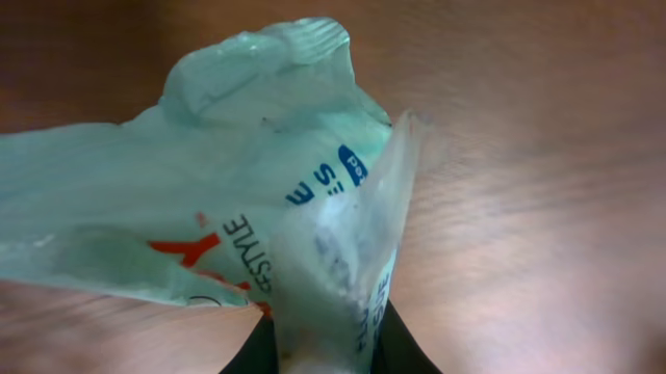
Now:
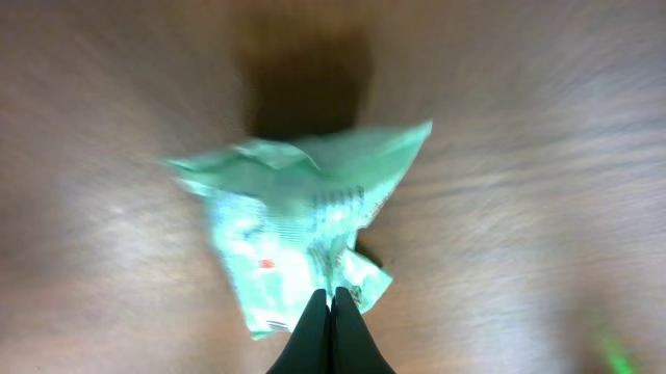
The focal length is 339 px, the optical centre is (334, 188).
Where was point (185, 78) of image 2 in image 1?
[541, 101]
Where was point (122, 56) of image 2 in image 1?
[516, 86]
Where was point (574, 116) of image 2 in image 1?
out of view
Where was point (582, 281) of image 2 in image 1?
out of view
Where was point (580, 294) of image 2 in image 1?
out of view
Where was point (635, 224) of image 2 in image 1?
out of view
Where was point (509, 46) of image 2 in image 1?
out of view
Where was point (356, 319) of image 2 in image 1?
on the gripper
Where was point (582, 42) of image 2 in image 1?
out of view
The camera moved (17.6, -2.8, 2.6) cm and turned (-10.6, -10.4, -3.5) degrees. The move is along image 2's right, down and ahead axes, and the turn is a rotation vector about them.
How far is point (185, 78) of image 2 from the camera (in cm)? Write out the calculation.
Match in image 1: (541, 101)
Lens distortion: small
Without the rotation = (541, 101) rotated by (10.6, 10.4, 3.5) degrees = (666, 29)
Disparity in x = 666 - 185 = 481 px
Pixels from centre = 666 - 334 = 332 px
Depth = (focal length * move right - pixels from centre * move ahead) / disparity = (339 * 17.6 - 332 * 2.6) / 481 = (5966.4 - 863.2) / 481 = 5103.2 / 481 = 10.6 cm
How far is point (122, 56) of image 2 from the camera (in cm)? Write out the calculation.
Match in image 1: (516, 86)
Lens distortion: small
Without the rotation = (516, 86) rotated by (10.6, 10.4, 3.5) degrees = (635, 9)
Disparity in x = 635 - 122 = 513 px
Pixels from centre = 635 - 334 = 301 px
Depth = (focal length * move right - pixels from centre * move ahead) / disparity = (339 * 17.6 - 301 * 2.6) / 513 = (5966.4 - 782.6) / 513 = 5183.8 / 513 = 10.1 cm
